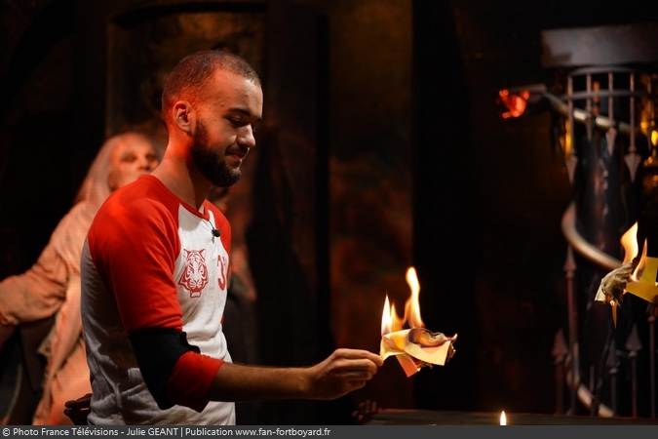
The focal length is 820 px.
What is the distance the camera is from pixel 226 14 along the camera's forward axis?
13.0 feet

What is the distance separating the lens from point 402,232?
13.0ft

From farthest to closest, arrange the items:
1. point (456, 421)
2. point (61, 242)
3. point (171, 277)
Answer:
point (61, 242), point (456, 421), point (171, 277)

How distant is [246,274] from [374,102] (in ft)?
3.46

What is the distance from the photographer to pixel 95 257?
1.70 meters

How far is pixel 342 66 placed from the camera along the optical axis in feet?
13.5

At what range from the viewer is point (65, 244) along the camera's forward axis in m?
3.86

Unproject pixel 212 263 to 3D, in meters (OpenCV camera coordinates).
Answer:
(-0.27, 0.10, 1.88)

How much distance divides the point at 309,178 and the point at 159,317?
2471 millimetres

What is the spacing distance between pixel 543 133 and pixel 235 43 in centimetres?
166

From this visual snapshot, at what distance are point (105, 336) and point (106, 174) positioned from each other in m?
2.17

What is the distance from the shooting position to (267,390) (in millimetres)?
1611

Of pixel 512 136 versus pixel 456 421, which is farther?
pixel 512 136

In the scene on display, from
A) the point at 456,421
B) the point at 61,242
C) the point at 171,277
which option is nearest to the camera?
the point at 171,277

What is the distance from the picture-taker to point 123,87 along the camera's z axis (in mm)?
4090

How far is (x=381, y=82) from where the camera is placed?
4035mm

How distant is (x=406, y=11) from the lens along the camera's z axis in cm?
401

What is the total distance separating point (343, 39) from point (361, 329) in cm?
145

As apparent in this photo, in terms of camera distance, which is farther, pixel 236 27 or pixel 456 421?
pixel 236 27

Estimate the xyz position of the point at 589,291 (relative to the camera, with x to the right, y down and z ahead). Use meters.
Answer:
(1.28, 0.35, 4.03)

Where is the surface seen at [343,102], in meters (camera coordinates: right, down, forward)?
(0.07, -0.58, 4.10)

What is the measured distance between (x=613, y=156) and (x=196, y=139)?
8.87 feet
